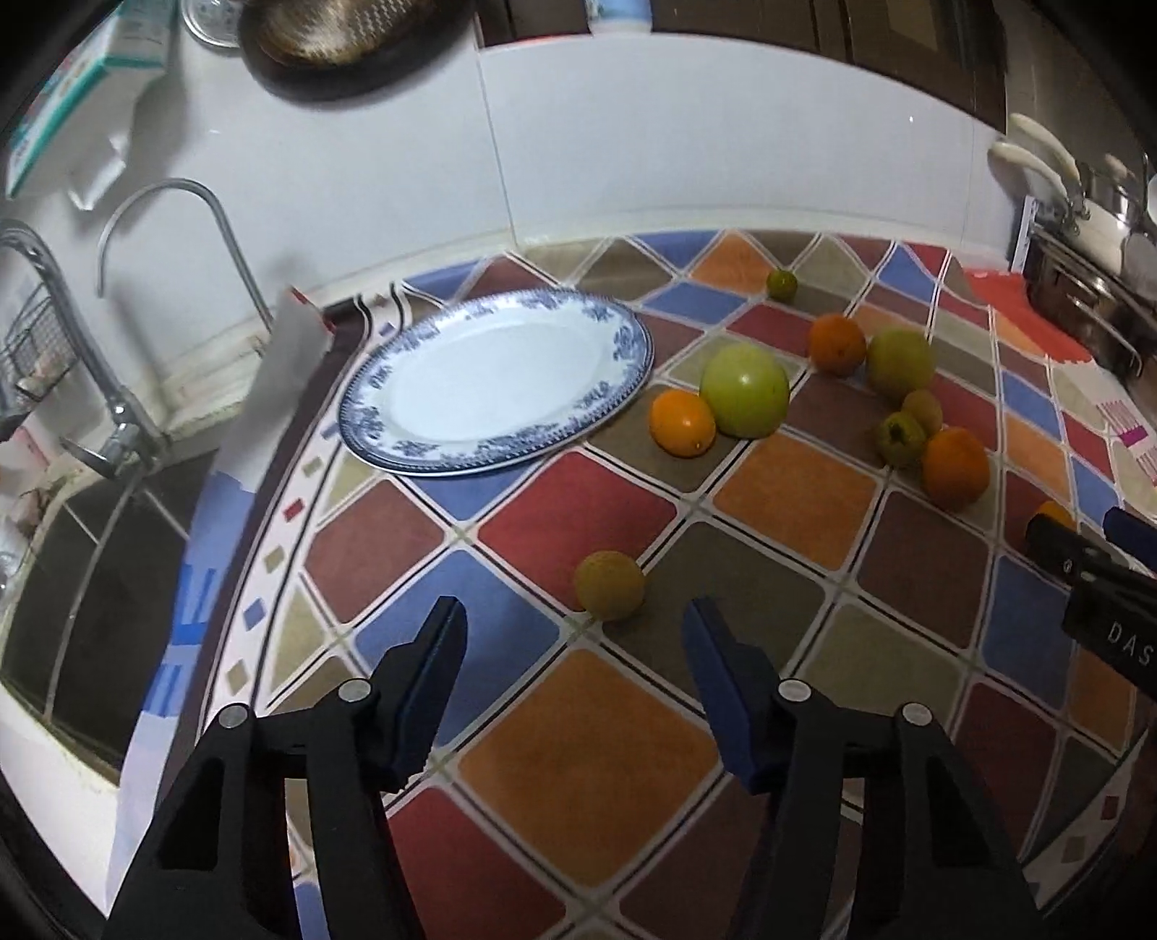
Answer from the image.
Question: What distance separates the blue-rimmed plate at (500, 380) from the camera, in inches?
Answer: I'd say 11 in.

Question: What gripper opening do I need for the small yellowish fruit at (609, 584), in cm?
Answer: I'd put it at 3 cm.

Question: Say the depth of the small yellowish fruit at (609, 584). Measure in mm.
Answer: It's about 155 mm away.

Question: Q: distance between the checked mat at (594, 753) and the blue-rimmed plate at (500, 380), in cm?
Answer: Best guess: 23 cm.

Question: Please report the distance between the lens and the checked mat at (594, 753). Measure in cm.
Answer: I'd estimate 13 cm.

